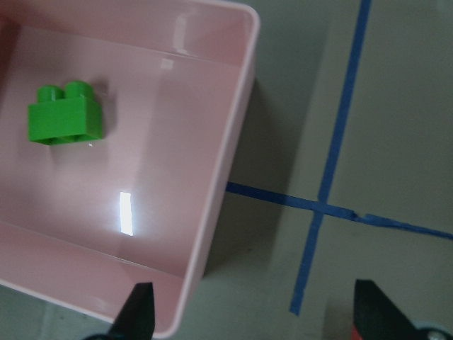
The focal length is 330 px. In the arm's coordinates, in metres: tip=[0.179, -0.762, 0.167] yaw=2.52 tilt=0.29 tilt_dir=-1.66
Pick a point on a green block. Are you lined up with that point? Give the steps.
Green block: pixel (66, 116)
Going straight down, the gripper lands at: (266, 251)
Error right in the image: about -0.185 m
Error up in the image: about 0.133 m
Image right, in the arm's axes = (cos(yaw), sin(yaw)) = (cos(2.52), sin(2.52)) = (-0.813, 0.582)
Image up, in the arm's axes = (-sin(yaw), cos(yaw)) = (-0.582, -0.813)
Move = error right * image right + error up * image up = -0.185 * (-0.813, 0.582) + 0.133 * (-0.582, -0.813) = (0.073, -0.216) m
New position = tip + move = (0.179, -0.762) + (0.073, -0.216) = (0.252, -0.978) m
Distance to move = sqrt(0.073^2 + (-0.216)^2) = 0.228 m
Lined up (within 0.02 m)? 0.228 >= 0.02, so no
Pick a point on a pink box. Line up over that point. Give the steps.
Pink box: pixel (114, 212)
Going straight down, the gripper lands at: (266, 251)
Error right in the image: about -0.155 m
Error up in the image: about 0.040 m
Image right, in the arm's axes = (cos(yaw), sin(yaw)) = (cos(2.52), sin(2.52)) = (-0.813, 0.582)
Image up, in the arm's axes = (-sin(yaw), cos(yaw)) = (-0.582, -0.813)
Move = error right * image right + error up * image up = -0.155 * (-0.813, 0.582) + 0.040 * (-0.582, -0.813) = (0.103, -0.123) m
New position = tip + move = (0.179, -0.762) + (0.103, -0.123) = (0.282, -0.885) m
Distance to move = sqrt(0.103^2 + (-0.123)^2) = 0.160 m
Already lined up (within 0.02 m)? 0.160 >= 0.02, so no
